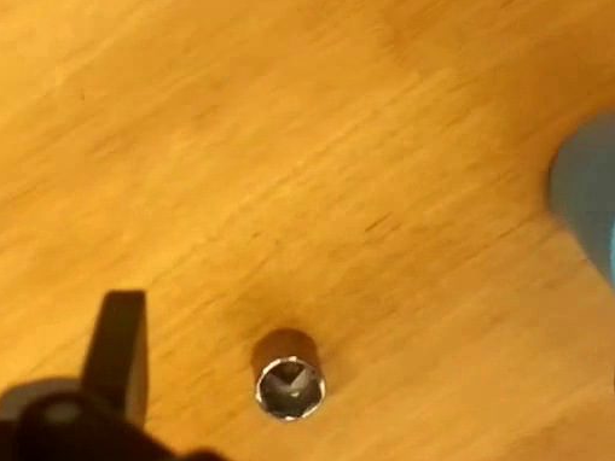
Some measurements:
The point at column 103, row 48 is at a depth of 32.4 centimeters.
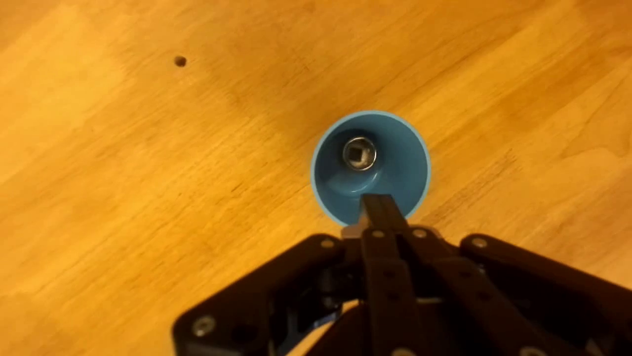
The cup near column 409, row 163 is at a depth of 26.1 centimeters.
